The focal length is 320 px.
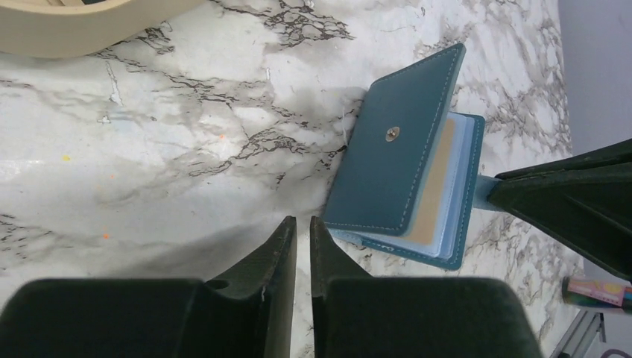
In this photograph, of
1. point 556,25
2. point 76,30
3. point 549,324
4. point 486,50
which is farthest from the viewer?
point 556,25

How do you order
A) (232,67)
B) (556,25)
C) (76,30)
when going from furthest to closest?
(556,25) → (232,67) → (76,30)

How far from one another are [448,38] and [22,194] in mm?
330

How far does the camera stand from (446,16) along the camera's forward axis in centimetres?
30.6

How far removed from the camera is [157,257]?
0.443ft

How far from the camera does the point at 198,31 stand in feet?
0.496

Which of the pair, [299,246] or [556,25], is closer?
[299,246]

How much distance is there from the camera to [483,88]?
34.9 centimetres

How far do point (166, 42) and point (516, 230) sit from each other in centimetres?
41.1

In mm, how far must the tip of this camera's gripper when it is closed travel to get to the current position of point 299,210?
35

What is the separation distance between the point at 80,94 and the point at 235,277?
99 mm

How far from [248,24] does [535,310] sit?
0.473 m

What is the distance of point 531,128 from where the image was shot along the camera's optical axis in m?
0.444

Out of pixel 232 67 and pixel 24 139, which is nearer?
pixel 24 139

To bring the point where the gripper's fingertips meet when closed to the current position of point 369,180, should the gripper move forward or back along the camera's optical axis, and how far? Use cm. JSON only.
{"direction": "forward", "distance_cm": 2.0}

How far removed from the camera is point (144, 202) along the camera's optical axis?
0.133 m

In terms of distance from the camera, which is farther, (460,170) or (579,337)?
(579,337)

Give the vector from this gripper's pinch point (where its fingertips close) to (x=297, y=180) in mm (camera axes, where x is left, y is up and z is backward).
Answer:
(5, 20, -34)

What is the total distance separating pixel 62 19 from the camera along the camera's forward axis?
87 millimetres

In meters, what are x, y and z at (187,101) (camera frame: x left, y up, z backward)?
(0.060, 0.037, -0.146)

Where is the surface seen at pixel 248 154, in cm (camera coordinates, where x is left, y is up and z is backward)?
(3.6, 1.5, -16.4)

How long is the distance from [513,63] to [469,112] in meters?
0.155

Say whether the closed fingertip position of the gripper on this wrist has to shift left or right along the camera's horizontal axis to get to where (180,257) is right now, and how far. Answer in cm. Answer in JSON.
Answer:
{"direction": "left", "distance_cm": 5.3}

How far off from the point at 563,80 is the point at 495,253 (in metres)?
0.416

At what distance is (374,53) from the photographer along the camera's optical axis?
23.4 centimetres

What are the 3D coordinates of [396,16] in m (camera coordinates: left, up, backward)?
(-0.061, 0.132, -0.253)

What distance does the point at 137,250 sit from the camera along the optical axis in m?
0.130
